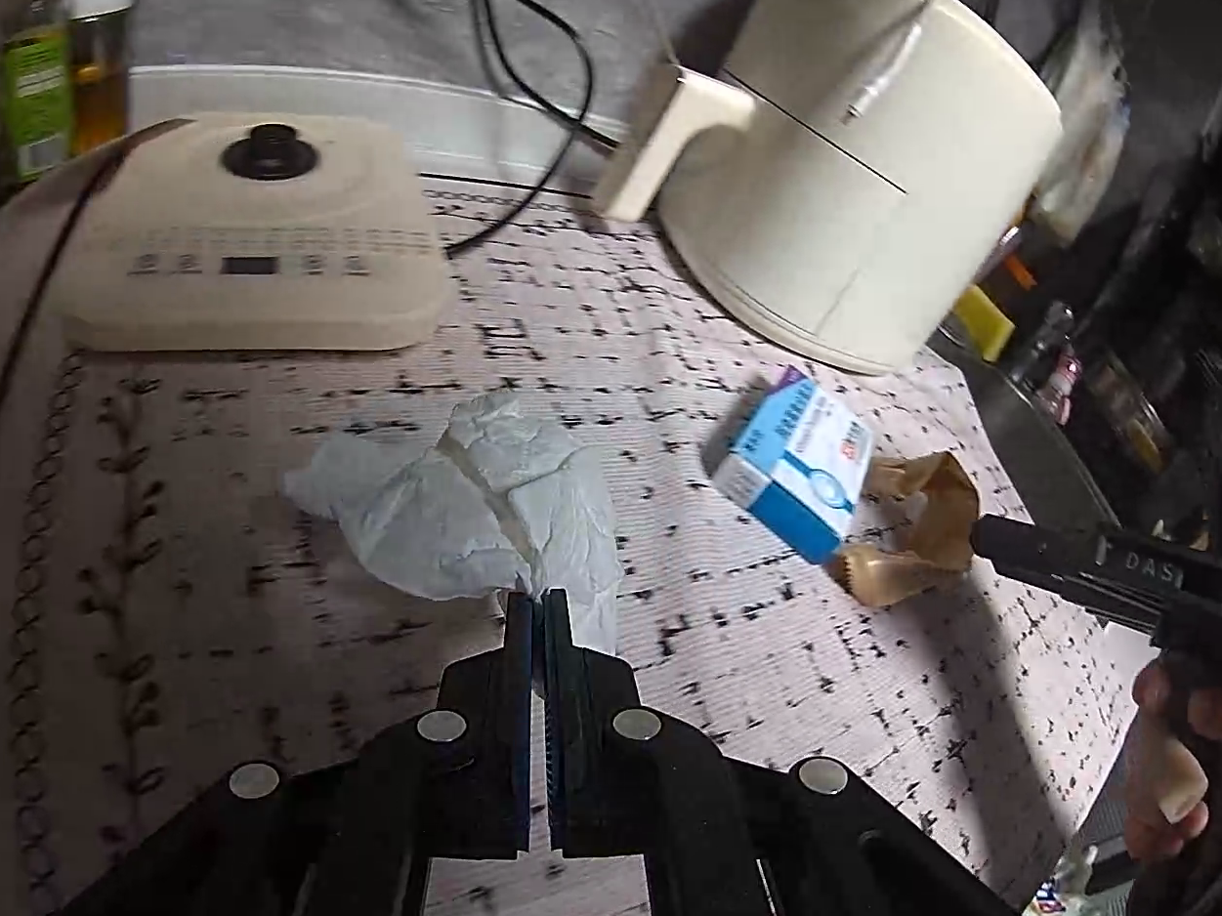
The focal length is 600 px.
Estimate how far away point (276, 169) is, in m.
0.267
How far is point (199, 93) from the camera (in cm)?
30.7
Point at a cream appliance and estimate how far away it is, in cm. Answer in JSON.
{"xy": [869, 138], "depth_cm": 24.9}
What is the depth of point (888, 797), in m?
0.178
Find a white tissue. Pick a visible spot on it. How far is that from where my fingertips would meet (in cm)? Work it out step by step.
Where the fingertips would meet: pixel (529, 614), depth ≈ 13.1 cm
White tissue: pixel (506, 504), depth ≈ 14.0 cm
Ahead = object depth − fingertip depth = 14.0 − 13.1 = 0.9 cm
Right of the fingertips ≈ -0.5 cm
Down from the fingertips ≈ -2.4 cm
Distance = √(ahead² + right² + down²) = √(0.9² + (-0.5)² + (-2.4)²) = 2.6 cm
